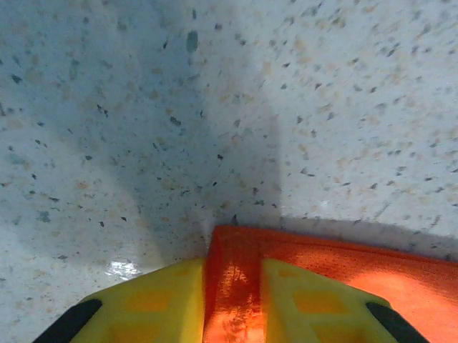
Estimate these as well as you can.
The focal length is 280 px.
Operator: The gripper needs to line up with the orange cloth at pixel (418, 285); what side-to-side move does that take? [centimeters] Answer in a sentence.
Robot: The TCP must translate sideways to align with the orange cloth at pixel (418, 285), by 7.4 cm right.
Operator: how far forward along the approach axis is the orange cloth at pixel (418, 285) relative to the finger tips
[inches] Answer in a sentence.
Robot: Depth-wise, along the approach, the orange cloth at pixel (418, 285) lies in front of the fingers by 0.4 in.
